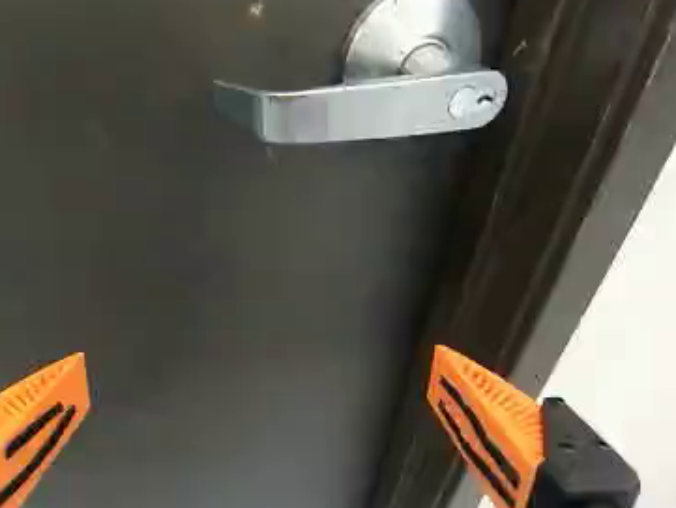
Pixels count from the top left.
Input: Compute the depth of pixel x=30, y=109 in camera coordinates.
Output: 0.219 m
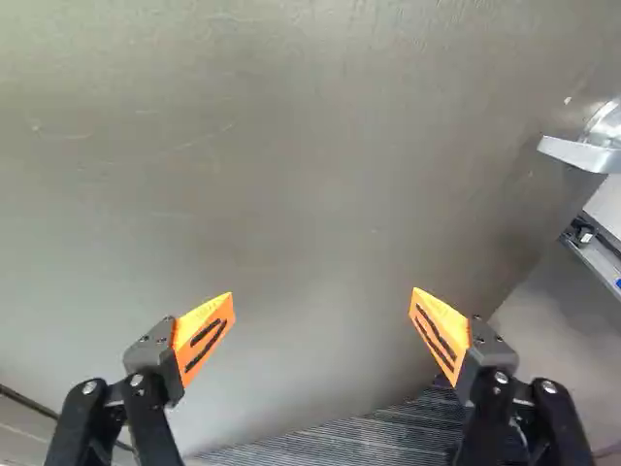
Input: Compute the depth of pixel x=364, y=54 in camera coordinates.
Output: 0.161 m
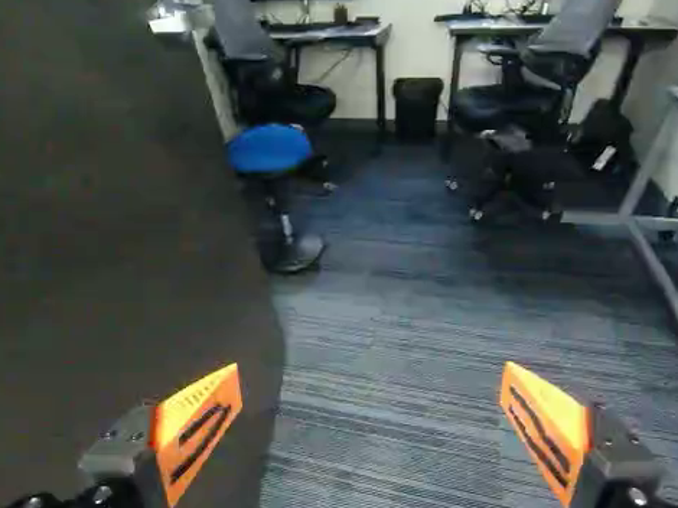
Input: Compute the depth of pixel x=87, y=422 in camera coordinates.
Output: 0.370 m
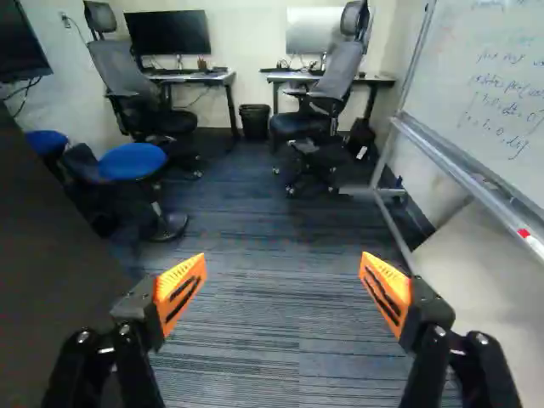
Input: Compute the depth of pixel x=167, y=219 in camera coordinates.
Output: 1.412 m
